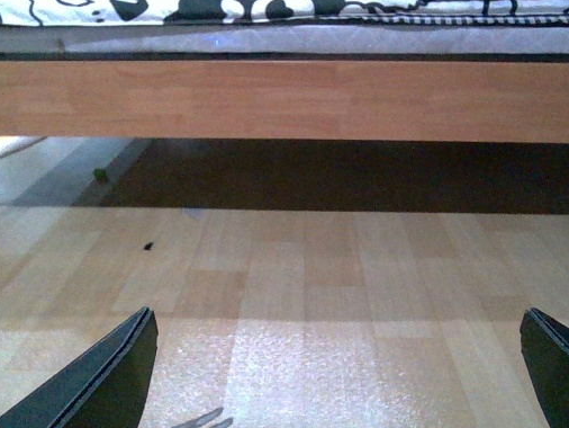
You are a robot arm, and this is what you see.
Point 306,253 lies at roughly 104.8 centimeters from the camera.
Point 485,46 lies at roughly 89.1 centimeters from the camera.
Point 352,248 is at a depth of 106.0 centimeters.
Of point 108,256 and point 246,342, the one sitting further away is point 108,256.
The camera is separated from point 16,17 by 93.9 centimeters.
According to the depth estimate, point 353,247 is 106.4 centimeters from the camera.
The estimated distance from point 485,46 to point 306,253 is 57.8 centimeters.
